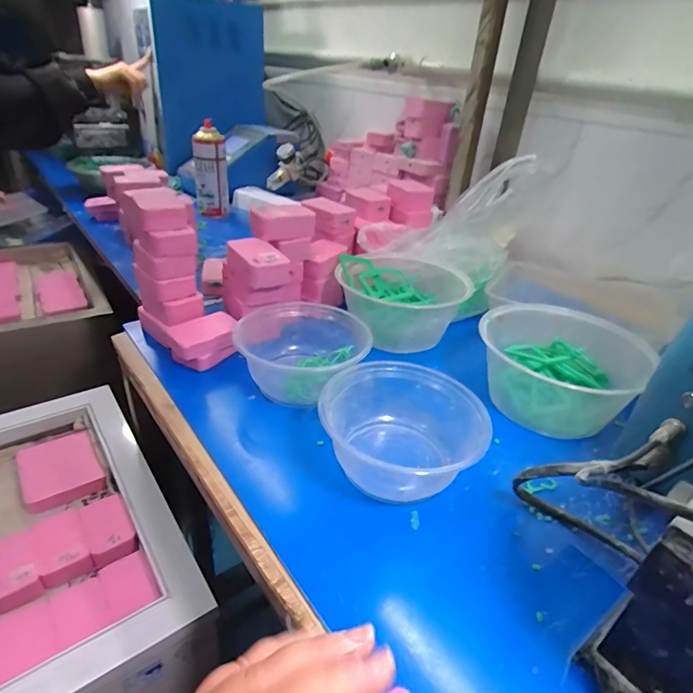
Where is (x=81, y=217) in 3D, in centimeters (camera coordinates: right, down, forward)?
(-52.0, -25.4, 89.6)

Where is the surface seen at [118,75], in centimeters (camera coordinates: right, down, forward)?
(-48.8, -57.8, 97.5)

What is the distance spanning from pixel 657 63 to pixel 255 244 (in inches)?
24.00

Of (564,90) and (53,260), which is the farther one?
(53,260)

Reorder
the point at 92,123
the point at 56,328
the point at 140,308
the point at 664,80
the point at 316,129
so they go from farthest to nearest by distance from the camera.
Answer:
the point at 316,129 → the point at 92,123 → the point at 56,328 → the point at 664,80 → the point at 140,308

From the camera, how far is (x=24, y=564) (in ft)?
1.512

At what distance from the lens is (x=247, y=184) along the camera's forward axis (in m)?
1.058

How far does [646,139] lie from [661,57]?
10.4 centimetres

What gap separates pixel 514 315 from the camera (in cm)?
50.1

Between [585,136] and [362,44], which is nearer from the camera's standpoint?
[585,136]

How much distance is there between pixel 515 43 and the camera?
0.747 metres

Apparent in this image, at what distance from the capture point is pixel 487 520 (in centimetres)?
35.2

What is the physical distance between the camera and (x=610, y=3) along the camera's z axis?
2.161 feet

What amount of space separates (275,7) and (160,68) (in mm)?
360

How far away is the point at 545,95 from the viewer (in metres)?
0.754

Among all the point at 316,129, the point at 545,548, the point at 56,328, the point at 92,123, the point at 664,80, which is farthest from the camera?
the point at 316,129

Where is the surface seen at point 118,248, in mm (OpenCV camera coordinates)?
(-381, -164, 763)

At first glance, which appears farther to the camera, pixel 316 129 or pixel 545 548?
pixel 316 129

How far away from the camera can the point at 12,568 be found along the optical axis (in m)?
0.455

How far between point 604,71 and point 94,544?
0.914m

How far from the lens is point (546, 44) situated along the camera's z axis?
0.721m

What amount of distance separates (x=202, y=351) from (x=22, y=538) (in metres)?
0.274

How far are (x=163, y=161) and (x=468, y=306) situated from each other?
37.01 inches
